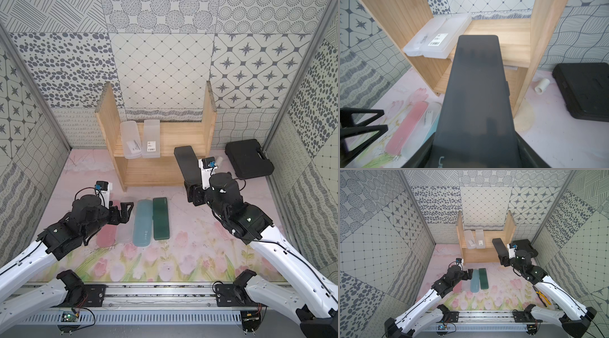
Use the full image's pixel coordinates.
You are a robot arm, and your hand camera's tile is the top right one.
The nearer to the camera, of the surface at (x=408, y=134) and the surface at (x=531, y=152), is the surface at (x=531, y=152).
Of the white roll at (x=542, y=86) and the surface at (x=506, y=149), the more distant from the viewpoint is the white roll at (x=542, y=86).
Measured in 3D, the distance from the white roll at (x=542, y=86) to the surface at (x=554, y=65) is 8 in.
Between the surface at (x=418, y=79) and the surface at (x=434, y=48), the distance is 20 in.
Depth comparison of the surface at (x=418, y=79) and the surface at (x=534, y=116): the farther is the surface at (x=418, y=79).
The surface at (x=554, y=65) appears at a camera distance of 20 in.
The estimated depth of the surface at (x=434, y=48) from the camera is 9 in.
